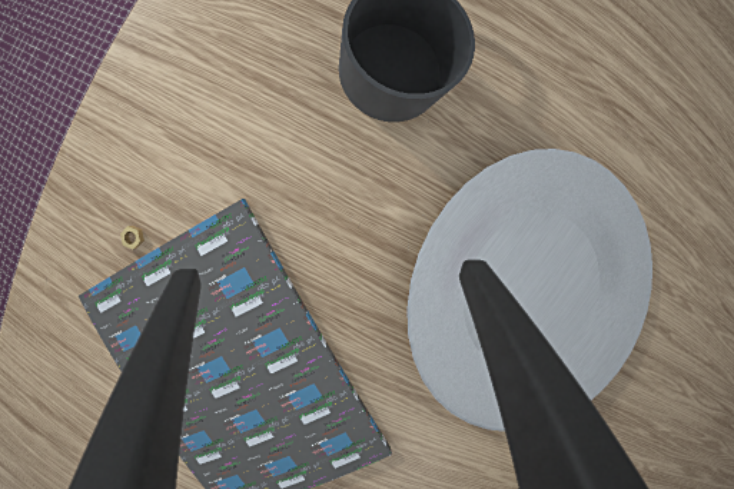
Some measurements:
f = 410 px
Does the end effector need a leftward or rightward shift to align with the nut? Answer: Looks like left.
Looking at the image, does the plate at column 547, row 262 sit to the right of the end effector? Answer yes or no. Answer: yes
Does the mug lie closer than 30 cm to the tips of the claw? Answer yes or no. Answer: yes
The gripper needs to line up with the book; what side-to-side move does that take? [cm] Answer: Estimate: 5.1 cm left.
Is pixel column 624, row 229 to the gripper's left or to its right? Answer: Right!
Align with pixel column 261, row 27: left or right? Answer: It's left for pixel column 261, row 27.
